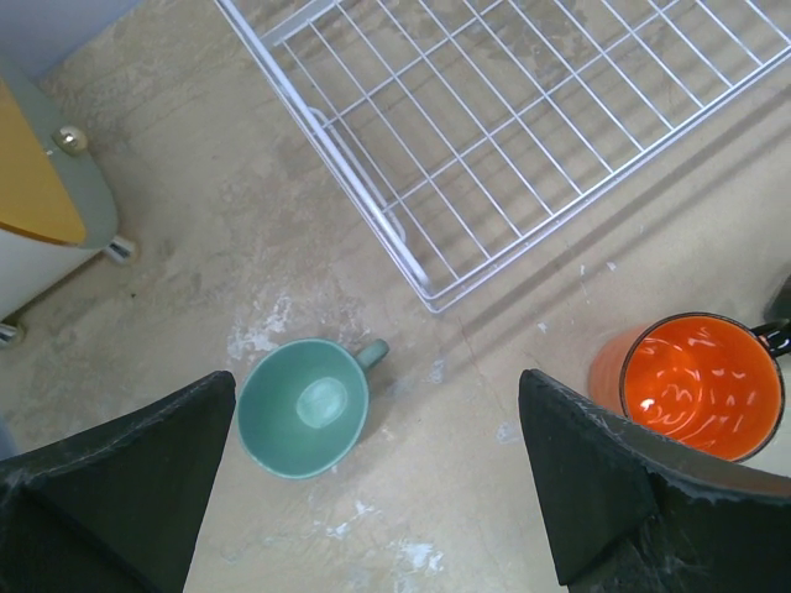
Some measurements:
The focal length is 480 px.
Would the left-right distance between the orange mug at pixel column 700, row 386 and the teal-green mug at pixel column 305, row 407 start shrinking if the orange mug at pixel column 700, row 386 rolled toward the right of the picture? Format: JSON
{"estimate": "no"}
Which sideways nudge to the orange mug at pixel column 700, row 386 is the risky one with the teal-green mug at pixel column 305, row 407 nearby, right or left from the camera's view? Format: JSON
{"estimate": "left"}
